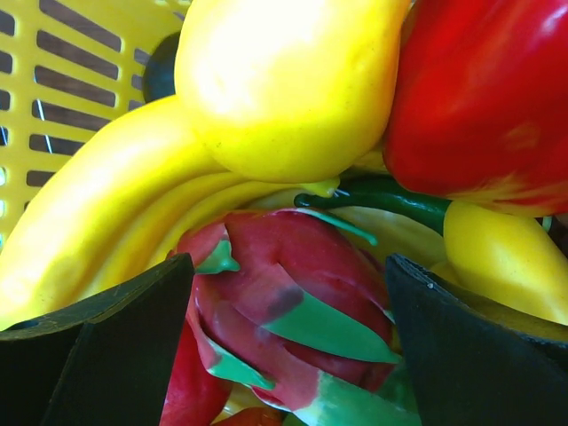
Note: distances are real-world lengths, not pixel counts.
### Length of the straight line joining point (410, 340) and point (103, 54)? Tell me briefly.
I'd say 19.2 centimetres.

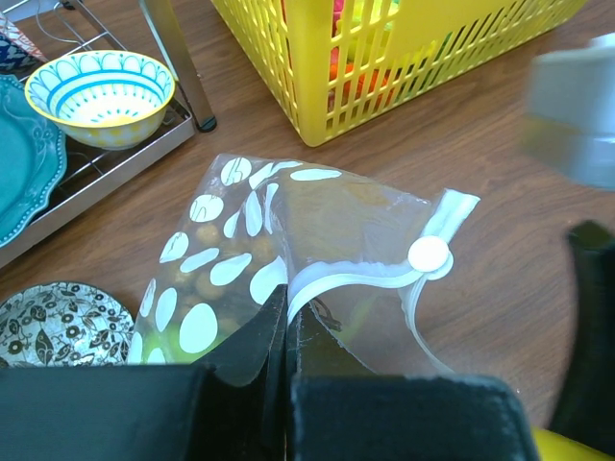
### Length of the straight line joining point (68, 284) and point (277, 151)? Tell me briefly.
I'd say 23.3 centimetres.

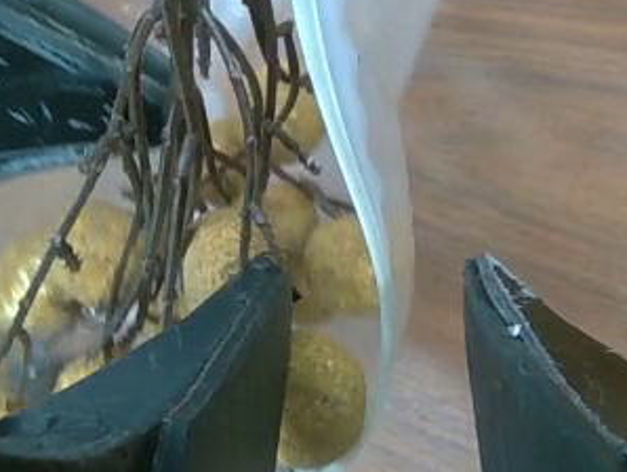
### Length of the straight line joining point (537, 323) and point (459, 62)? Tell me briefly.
I'd say 29.5 centimetres.

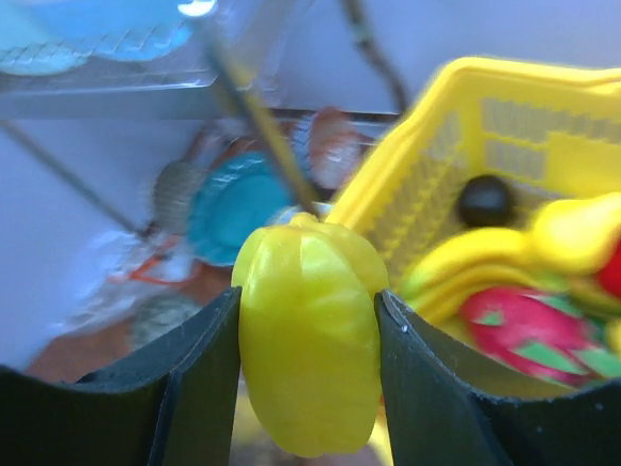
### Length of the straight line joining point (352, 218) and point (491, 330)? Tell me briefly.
I'd say 18.2 centimetres.

